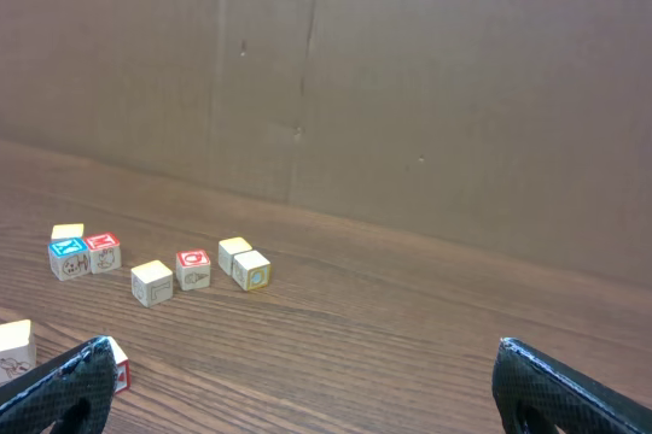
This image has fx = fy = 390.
| left/right shift for the pale block seen at [6, 345] | left by 216 millimetres |
| tool tip to the pale block seen at [6, 345] along axis | 144 millimetres |
